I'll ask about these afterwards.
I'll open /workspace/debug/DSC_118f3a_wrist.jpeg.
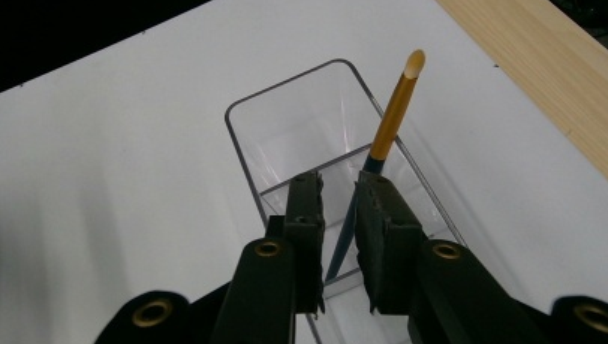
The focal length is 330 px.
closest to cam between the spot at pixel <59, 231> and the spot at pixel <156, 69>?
spot at pixel <59, 231>

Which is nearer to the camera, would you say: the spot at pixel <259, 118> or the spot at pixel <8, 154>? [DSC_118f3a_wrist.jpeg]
spot at pixel <259, 118>

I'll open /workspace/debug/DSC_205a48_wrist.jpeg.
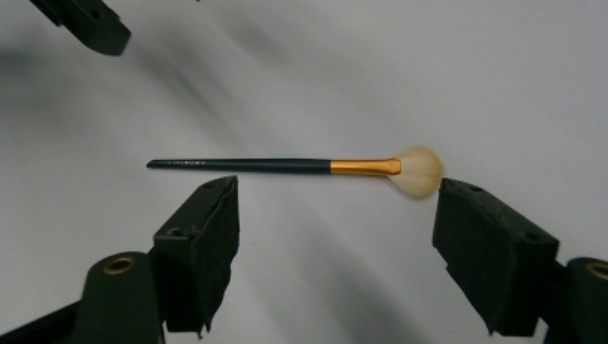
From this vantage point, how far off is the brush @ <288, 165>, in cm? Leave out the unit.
17.8

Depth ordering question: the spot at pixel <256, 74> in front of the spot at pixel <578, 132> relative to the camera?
no

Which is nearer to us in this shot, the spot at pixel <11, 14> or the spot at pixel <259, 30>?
spot at pixel <259, 30>

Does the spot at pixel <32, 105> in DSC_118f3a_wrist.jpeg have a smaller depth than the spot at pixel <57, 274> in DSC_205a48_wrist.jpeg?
no

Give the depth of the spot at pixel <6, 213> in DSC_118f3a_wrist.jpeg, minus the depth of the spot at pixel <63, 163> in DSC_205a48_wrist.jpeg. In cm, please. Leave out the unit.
5.2

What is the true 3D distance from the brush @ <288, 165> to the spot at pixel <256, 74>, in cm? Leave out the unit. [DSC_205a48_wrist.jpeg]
8.5

